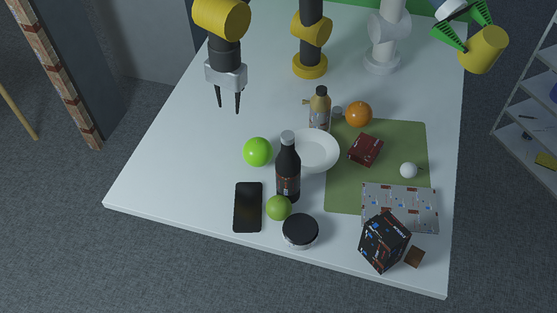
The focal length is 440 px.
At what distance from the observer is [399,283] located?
3.197ft

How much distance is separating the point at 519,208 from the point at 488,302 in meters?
0.498

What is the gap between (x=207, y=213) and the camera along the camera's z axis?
109.1cm

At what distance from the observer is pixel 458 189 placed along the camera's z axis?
205.2cm

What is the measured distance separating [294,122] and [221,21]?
17.75 inches

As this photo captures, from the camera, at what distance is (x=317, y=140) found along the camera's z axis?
1.216m

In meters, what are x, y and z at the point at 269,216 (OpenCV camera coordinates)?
(-0.021, 0.143, 1.050)

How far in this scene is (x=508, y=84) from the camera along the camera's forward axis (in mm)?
2470

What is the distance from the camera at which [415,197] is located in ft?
3.578

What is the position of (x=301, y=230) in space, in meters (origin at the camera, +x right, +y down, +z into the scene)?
(0.052, 0.170, 1.017)

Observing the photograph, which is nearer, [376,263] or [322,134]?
[376,263]

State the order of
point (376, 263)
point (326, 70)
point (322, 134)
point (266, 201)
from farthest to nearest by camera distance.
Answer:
point (326, 70), point (322, 134), point (266, 201), point (376, 263)

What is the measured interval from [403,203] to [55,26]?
1.516 meters

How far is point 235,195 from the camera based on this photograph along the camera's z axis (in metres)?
1.111

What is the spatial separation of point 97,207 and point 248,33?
43.70 inches

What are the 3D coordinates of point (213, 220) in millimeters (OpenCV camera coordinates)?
(-159, 156, 1079)

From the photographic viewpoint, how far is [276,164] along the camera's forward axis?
3.285 feet

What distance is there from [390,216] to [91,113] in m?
1.670

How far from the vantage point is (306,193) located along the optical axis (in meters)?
1.120

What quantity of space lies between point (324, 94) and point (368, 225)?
0.384 meters

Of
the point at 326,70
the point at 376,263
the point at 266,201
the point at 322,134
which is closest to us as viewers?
the point at 376,263
